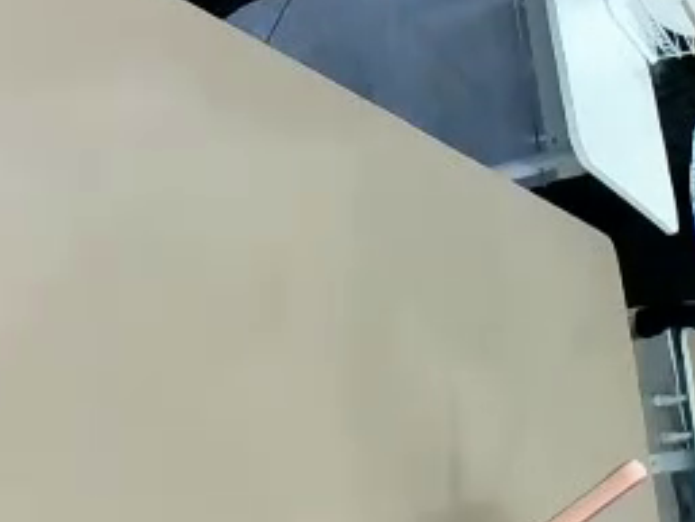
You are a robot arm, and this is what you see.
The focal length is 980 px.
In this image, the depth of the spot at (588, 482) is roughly 1001 millimeters.
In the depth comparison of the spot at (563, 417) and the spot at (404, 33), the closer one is the spot at (563, 417).
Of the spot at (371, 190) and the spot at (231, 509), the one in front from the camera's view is the spot at (231, 509).
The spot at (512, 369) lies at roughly 898 millimeters from the camera.
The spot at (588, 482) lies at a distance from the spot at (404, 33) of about 1990 millimeters.
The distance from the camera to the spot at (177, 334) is 521 millimeters.
